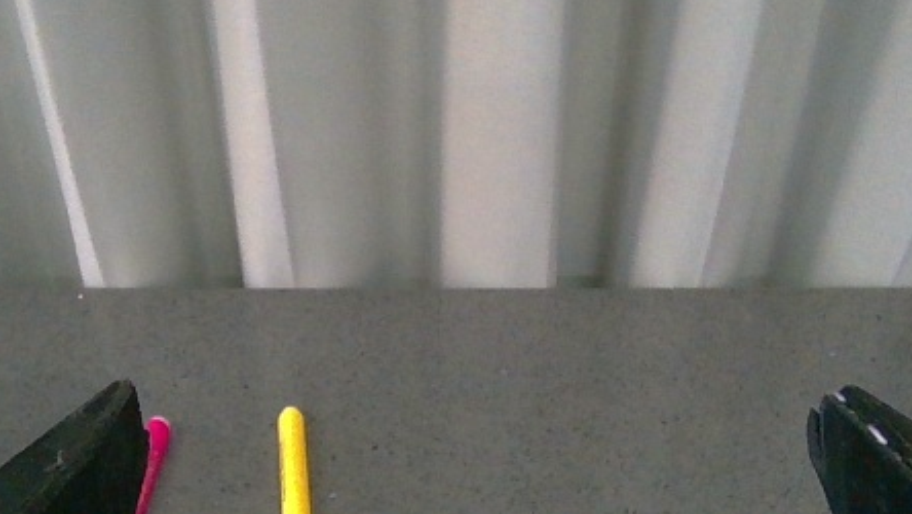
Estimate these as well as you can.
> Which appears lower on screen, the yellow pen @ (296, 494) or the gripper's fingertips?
the yellow pen @ (296, 494)
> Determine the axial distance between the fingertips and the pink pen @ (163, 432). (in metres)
0.294
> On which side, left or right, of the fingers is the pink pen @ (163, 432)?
left
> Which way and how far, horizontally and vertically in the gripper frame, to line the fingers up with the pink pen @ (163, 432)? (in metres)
left by 0.154 / down by 0.291
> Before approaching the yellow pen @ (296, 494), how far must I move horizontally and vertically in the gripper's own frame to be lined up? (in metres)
left by 0.066 / down by 0.286
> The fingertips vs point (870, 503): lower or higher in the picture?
higher
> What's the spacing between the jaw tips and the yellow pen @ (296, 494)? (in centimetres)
38.0
